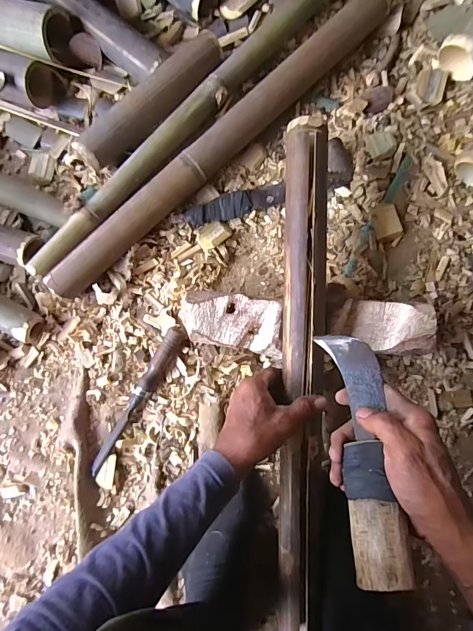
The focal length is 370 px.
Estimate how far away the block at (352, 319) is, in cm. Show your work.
Endpoints: (180, 322), (436, 334)
True span ≈ 35.5 cm
Span in pixels = √((436 - 180)² + (334 - 322)²) = 256 px
Depth = focal length · true span / span in pixels = 370 · 35.5 / 256 = 51.3 cm
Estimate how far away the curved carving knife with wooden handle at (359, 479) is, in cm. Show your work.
Endpoints: (345, 336), (388, 592)
True span ≈ 24.9 cm
Span in pixels = √((388 - 345)² + (592 - 336)²) = 260 px
Depth = focal length · true span / span in pixels = 370 · 24.9 / 260 = 35.4 cm
